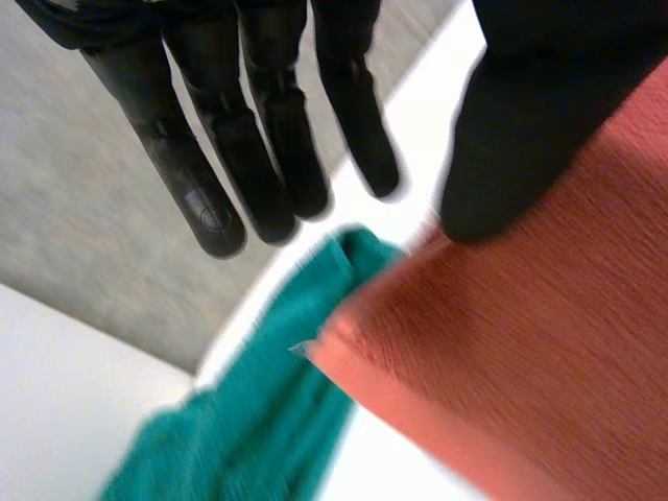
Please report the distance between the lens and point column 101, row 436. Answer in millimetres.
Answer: 400 millimetres
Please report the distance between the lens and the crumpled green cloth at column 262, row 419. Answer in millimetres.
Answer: 222 millimetres
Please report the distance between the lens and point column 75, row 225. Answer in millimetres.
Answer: 499 millimetres
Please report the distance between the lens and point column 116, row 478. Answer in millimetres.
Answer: 270 millimetres
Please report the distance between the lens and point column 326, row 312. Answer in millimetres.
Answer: 229 millimetres
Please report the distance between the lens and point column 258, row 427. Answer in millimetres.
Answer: 221 millimetres
